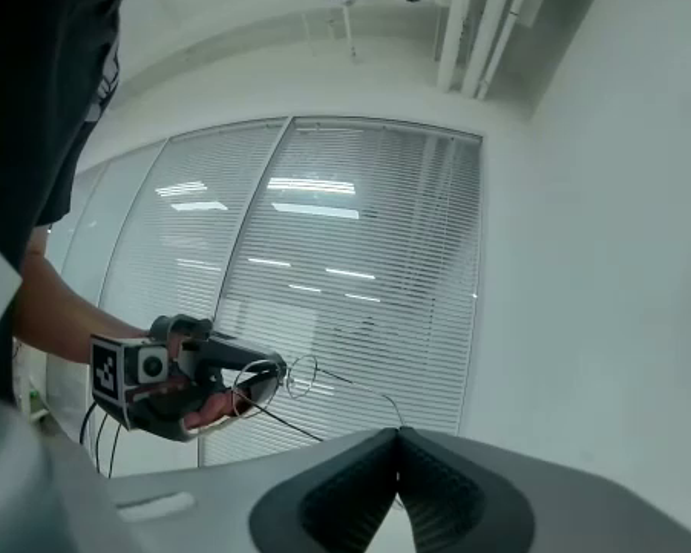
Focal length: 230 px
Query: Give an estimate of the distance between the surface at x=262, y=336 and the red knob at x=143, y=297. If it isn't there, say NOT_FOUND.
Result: NOT_FOUND
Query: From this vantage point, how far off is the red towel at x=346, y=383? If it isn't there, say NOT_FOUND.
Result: NOT_FOUND
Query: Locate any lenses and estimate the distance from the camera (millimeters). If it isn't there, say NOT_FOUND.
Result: x=304, y=374, 801 mm
